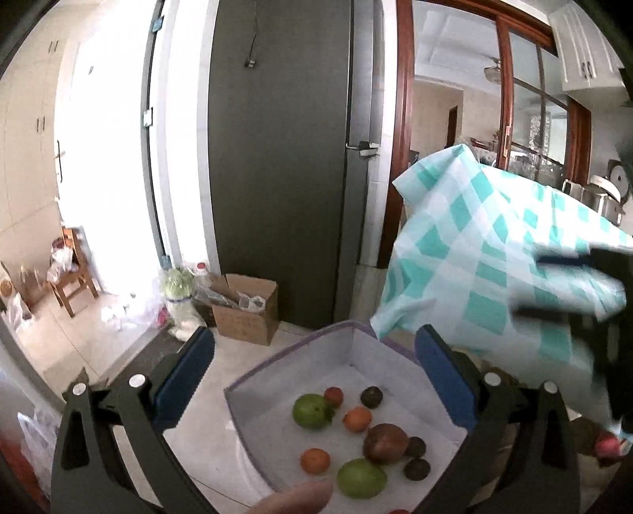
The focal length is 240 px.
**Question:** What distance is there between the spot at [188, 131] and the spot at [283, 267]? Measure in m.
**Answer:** 0.739 m

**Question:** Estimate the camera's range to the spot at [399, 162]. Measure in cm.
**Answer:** 132.5 cm

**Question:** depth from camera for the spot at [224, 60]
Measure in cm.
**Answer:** 66.9 cm

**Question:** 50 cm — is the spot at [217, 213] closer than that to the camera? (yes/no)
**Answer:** no

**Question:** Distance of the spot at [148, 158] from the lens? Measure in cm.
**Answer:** 88.8 cm

